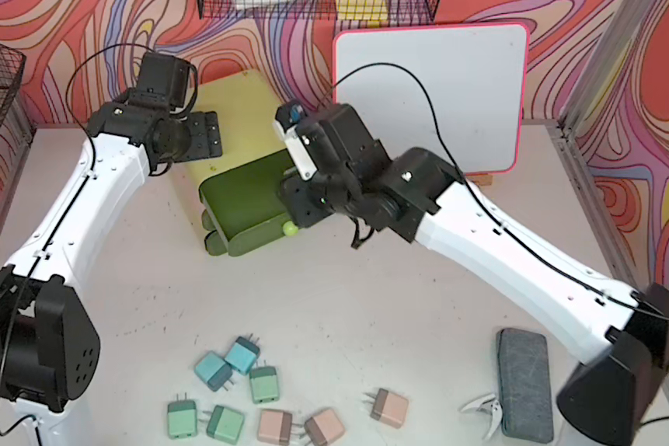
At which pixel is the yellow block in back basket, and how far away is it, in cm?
(370, 8), 83.9 cm
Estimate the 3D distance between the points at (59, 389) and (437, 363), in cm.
60.1
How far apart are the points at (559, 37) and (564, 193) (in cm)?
30.5
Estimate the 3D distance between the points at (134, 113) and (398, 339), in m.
0.572
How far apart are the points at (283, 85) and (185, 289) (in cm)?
47.4
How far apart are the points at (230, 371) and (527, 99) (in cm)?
84.9
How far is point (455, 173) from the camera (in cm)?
54.4
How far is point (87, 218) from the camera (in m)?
0.531
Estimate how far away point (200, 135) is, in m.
0.796
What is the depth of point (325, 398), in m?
0.861
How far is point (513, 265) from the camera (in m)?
0.490
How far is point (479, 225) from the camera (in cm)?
51.0
